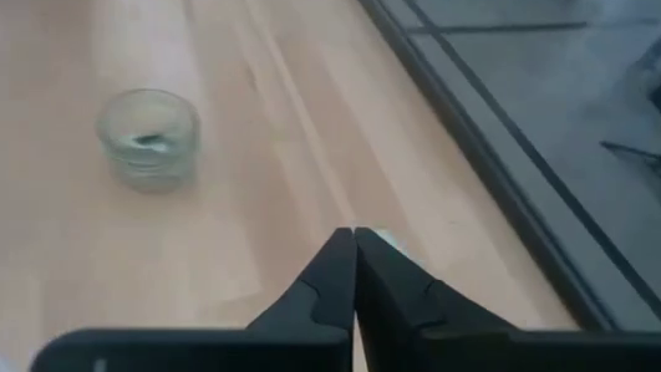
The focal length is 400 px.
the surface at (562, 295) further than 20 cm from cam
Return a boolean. true
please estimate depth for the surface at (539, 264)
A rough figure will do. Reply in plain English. 37 cm from the camera.
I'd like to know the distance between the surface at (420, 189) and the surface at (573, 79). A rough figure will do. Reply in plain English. roughly 252 cm
